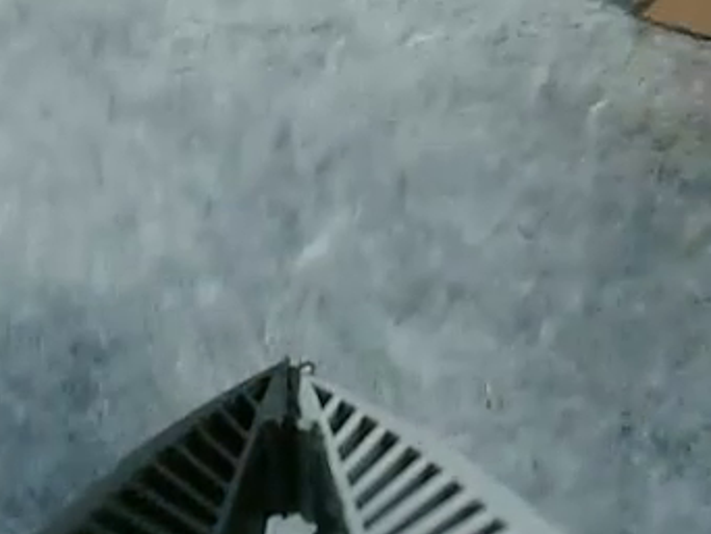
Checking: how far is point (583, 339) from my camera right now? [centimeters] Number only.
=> 18.0
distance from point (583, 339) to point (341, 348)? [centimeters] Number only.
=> 4.7
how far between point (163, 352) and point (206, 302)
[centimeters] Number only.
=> 1.2
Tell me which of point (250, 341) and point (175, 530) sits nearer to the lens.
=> point (175, 530)
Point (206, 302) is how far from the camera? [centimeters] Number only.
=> 17.1
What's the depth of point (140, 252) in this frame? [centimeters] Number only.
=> 17.3
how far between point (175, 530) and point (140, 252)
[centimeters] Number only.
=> 8.3
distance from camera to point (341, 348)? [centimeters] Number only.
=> 17.2
